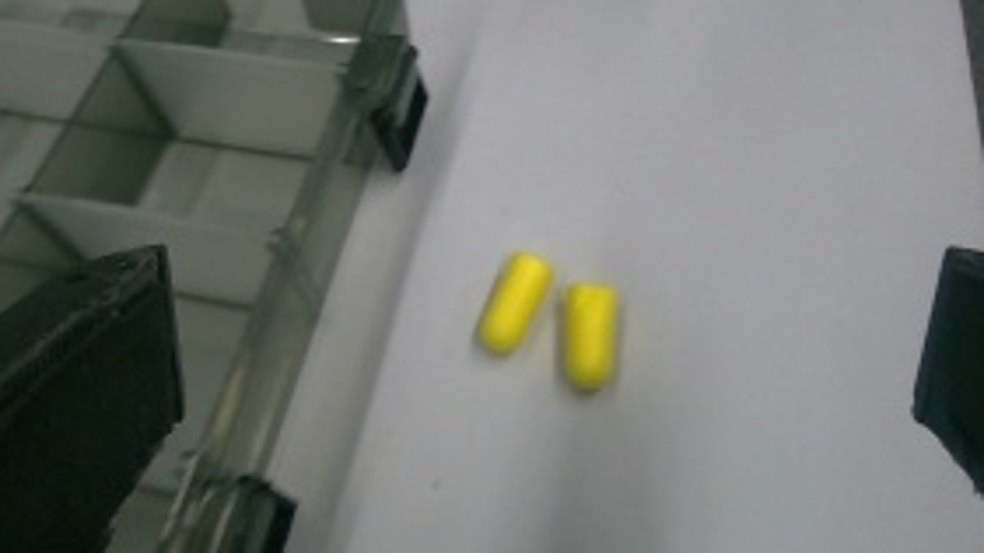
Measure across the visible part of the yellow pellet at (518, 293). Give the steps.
Physical span ≈ 2.6 cm
Edges: (490, 351), (537, 257)
Span in pixels = √((537 - 490)² + (351 - 257)²) = 105 px
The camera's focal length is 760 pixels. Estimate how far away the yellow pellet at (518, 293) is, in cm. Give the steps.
Distance = focal length × physical span / span in pixels = 760 × 2.6 / 105 = 18.8 cm
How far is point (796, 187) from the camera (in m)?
0.214
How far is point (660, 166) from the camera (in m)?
0.219
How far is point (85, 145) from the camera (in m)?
0.192
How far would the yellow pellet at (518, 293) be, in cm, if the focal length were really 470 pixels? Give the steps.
Distance = focal length × physical span / span in pixels = 470 × 2.6 / 105 = 11.6 cm
